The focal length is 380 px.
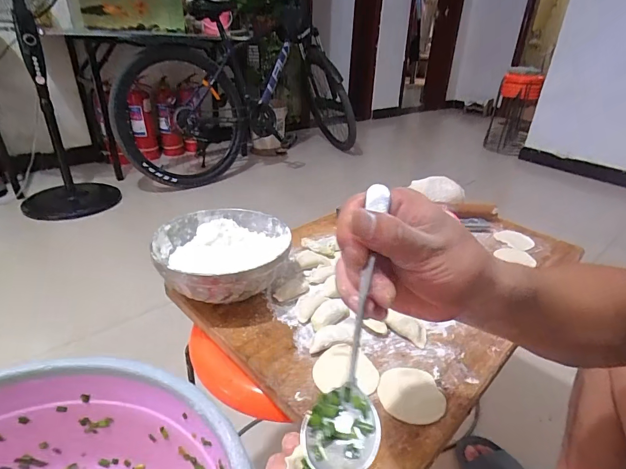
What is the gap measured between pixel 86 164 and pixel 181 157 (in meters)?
0.563

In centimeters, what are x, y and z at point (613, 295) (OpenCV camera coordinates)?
(26.6, 5.4, 31.9)

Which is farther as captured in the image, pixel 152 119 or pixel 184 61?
pixel 152 119

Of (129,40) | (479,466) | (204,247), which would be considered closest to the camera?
(204,247)

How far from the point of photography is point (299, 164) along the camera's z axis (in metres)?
2.386

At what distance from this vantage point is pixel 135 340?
1207mm

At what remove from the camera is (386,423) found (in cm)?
34.6

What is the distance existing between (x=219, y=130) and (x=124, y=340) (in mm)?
1311

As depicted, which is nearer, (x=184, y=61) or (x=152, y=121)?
(x=184, y=61)

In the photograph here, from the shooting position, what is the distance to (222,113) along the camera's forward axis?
6.812 feet

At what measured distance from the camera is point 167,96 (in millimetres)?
2388

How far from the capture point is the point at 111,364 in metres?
0.300

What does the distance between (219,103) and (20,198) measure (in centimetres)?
107.5

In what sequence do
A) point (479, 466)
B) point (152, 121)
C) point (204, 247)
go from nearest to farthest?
point (204, 247) < point (479, 466) < point (152, 121)

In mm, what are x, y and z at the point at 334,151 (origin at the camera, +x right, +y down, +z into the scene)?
(153, -571, 2598)

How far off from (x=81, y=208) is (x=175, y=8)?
49.68 inches

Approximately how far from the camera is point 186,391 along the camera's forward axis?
281mm

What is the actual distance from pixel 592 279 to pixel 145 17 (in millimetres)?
2593

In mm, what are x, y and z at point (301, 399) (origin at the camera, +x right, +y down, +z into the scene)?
(-10, 160, 366)

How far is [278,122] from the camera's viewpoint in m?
2.371

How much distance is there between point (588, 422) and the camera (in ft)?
1.701

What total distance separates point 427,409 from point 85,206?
187.2cm

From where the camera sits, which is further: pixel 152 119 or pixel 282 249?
pixel 152 119
